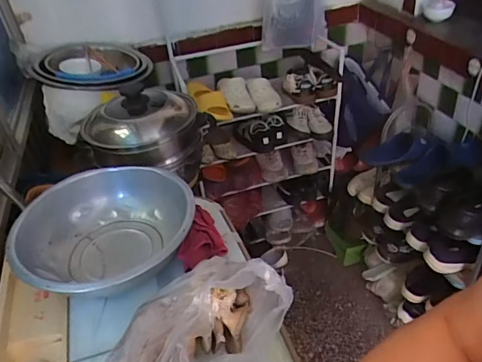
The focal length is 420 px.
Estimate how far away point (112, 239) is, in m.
0.728
